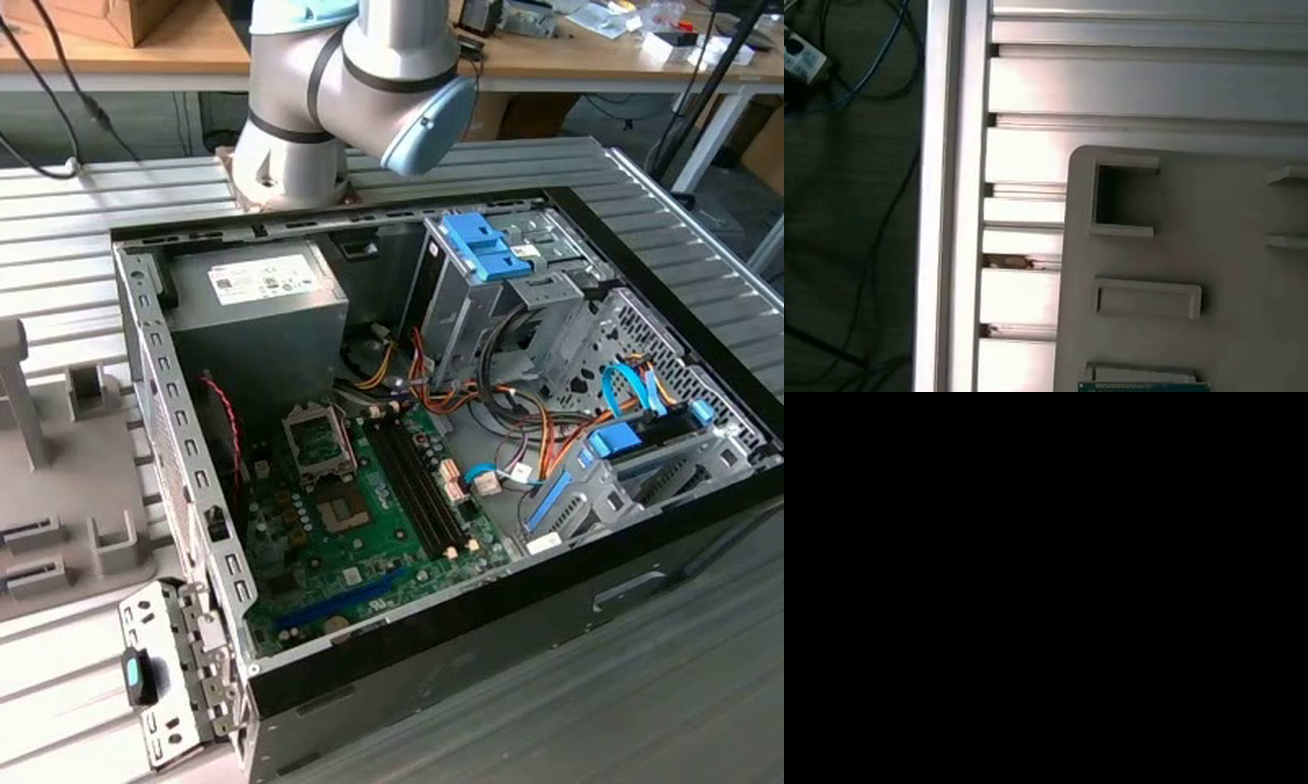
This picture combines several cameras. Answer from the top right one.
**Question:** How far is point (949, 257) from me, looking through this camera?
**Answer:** 317 millimetres

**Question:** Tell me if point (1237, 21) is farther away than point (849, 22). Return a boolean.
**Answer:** False

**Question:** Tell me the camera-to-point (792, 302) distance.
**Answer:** 1237 millimetres

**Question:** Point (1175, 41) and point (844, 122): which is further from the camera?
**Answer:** Point (844, 122)

